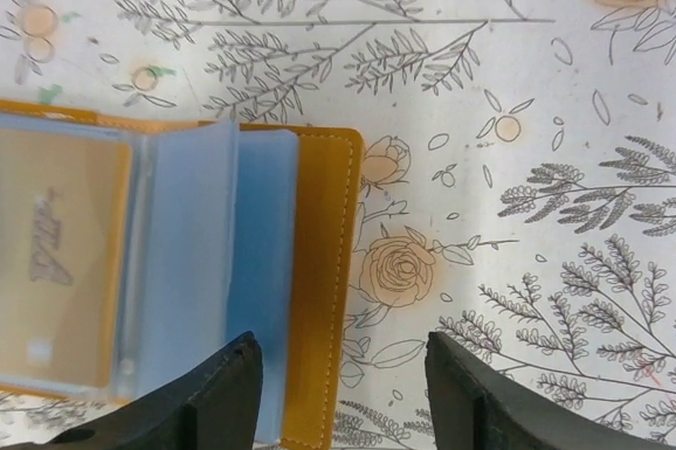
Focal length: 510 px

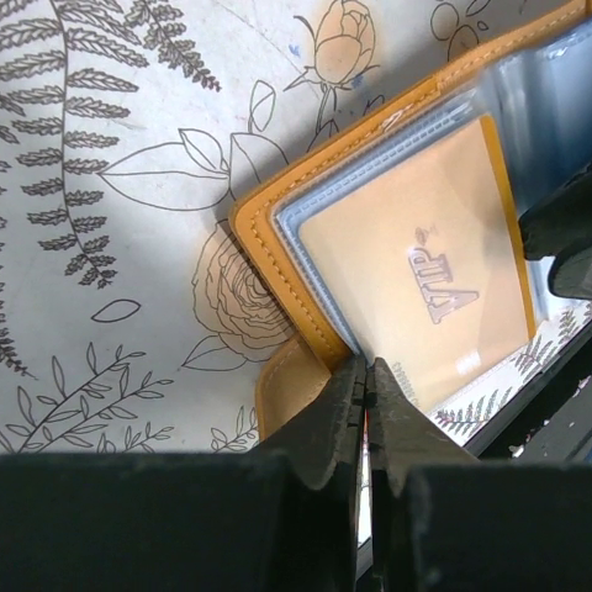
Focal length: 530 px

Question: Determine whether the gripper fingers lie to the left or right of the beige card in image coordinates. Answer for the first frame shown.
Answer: right

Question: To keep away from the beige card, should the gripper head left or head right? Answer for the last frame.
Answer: left

